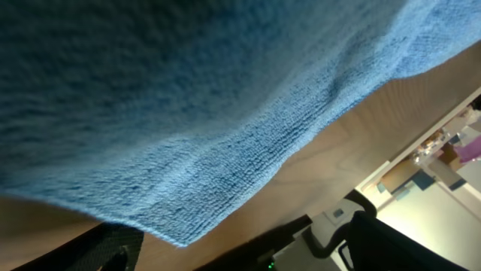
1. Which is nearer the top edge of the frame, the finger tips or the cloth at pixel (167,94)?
the cloth at pixel (167,94)
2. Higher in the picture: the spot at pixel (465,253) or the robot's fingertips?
the robot's fingertips
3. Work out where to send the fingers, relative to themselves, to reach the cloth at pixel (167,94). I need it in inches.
1 inch left; 2 inches up; 0 inches back
